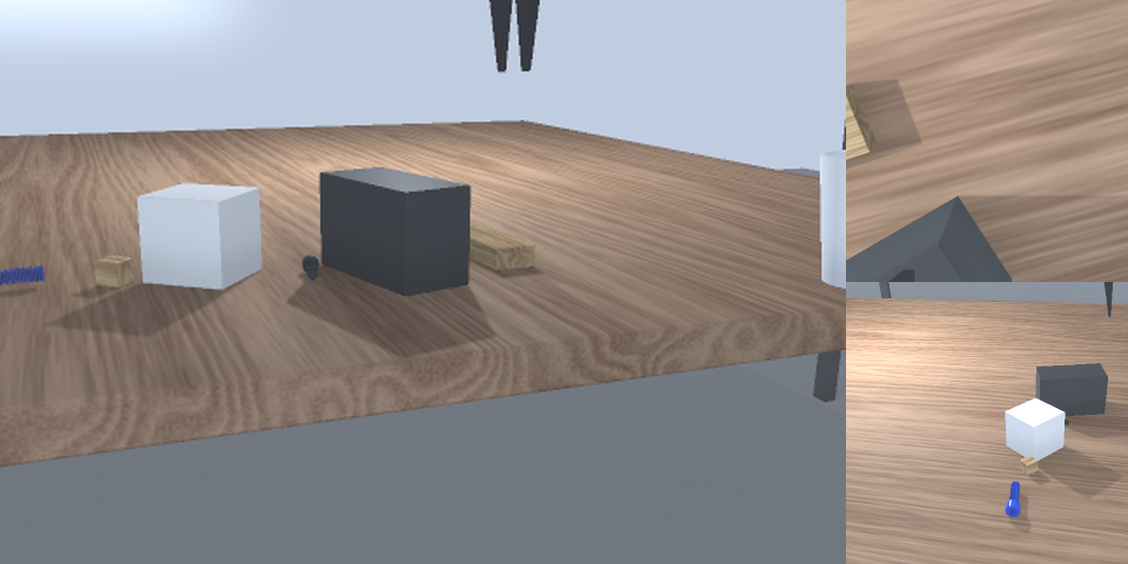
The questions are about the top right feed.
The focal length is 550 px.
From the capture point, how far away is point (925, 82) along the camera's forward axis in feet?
0.92

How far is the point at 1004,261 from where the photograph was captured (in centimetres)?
29.4

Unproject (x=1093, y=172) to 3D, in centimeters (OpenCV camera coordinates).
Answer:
(5.5, 1.6, 28.3)

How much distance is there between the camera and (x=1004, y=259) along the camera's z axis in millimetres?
294

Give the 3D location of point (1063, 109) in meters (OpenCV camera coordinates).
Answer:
(0.039, -0.016, 0.278)

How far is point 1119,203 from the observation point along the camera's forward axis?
285 mm

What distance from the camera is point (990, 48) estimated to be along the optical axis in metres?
0.28

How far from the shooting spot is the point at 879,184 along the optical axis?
0.29 meters

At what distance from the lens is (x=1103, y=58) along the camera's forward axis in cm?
27.3

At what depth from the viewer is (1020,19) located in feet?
0.89

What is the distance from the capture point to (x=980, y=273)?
248mm

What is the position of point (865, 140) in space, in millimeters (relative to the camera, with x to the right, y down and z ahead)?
(-57, 0, 270)
